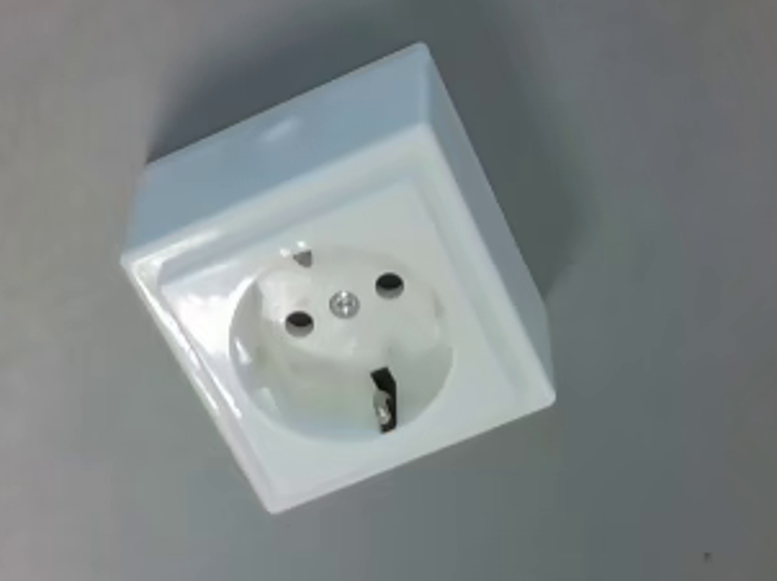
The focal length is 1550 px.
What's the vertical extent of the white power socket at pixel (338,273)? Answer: 0.051 metres
